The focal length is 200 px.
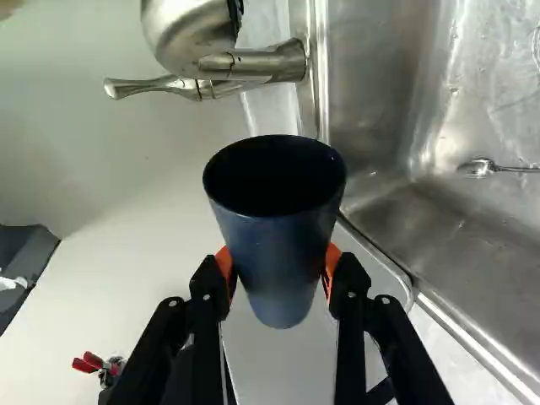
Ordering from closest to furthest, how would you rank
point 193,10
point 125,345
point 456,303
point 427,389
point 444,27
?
point 427,389 → point 193,10 → point 456,303 → point 444,27 → point 125,345

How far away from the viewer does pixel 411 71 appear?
1.071 ft

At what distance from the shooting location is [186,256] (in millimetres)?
536

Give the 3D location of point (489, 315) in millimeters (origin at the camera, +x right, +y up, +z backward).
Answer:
(256, -125, -234)

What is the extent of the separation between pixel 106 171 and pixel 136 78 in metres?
0.172

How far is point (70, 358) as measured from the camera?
52.9 centimetres

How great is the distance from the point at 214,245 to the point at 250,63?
442 mm

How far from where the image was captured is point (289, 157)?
12.6 cm

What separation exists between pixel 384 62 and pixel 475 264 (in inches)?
13.02

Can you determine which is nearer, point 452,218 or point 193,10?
point 193,10

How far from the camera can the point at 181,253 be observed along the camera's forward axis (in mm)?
524

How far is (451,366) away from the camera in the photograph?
29.2 centimetres

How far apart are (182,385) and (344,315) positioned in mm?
524

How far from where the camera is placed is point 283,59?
0.276 metres

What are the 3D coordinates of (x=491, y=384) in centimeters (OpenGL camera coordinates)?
(27.3, -22.0, -24.0)

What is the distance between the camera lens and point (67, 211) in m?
0.369

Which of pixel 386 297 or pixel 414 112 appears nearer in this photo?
pixel 386 297
